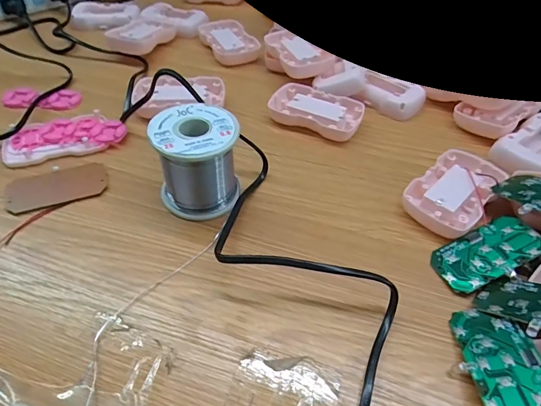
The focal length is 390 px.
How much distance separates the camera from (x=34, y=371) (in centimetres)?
22.0

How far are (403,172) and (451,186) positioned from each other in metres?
0.045

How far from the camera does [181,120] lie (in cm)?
28.2

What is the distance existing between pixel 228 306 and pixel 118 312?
0.225ft

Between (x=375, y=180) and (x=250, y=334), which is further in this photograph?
(x=375, y=180)

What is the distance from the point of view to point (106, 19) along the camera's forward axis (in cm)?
51.6

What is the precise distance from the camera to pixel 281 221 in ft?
0.996

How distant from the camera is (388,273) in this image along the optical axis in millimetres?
276

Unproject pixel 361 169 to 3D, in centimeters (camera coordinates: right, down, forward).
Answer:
(8.1, -3.0, 34.9)

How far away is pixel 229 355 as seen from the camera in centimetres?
23.0

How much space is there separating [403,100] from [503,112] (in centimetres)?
9.1

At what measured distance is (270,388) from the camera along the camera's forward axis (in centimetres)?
21.8

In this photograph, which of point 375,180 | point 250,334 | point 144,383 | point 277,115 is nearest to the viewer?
point 144,383

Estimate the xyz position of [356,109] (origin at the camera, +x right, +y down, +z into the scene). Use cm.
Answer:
(8.4, -9.2, 38.7)

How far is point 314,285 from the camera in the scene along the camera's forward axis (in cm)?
26.5

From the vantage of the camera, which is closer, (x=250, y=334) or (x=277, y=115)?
(x=250, y=334)

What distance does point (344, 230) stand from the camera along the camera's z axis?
0.301m

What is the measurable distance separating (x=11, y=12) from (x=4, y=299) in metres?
0.472

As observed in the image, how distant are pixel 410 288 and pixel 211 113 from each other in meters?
0.186

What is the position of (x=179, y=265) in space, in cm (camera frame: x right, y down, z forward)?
(-6.3, 4.3, 27.2)

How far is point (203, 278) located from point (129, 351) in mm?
63

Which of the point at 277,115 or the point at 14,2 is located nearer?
the point at 277,115

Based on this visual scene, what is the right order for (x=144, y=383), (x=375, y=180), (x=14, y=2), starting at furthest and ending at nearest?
(x=14, y=2)
(x=375, y=180)
(x=144, y=383)
